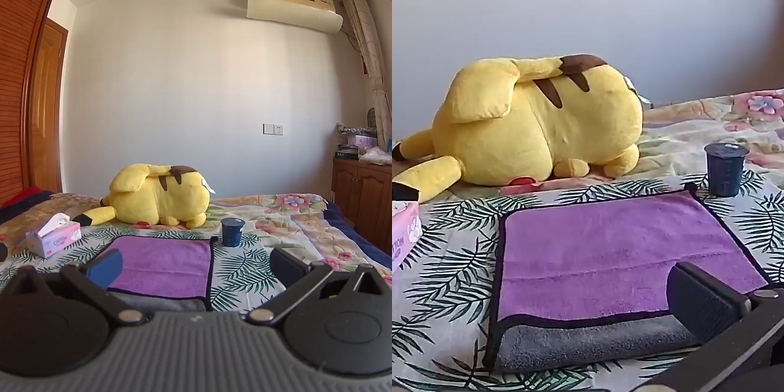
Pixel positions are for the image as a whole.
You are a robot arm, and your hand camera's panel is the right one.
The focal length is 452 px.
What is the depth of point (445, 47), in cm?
173.0
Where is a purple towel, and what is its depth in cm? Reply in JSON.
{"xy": [613, 250], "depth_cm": 50.1}
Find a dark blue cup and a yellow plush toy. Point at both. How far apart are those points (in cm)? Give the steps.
Dark blue cup: at (724, 169), depth ≈ 60.2 cm
Yellow plush toy: at (540, 124), depth ≈ 78.2 cm
Gap across the image ≈ 26.8 cm
Depth gap = 78.2 − 60.2 = 18.0 cm
Straight-line distance = √(gap across the image² + depth gap²) = √(26.8² + 18.0²) = 32.3 cm
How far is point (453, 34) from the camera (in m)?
1.716
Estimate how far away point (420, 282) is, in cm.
47.9
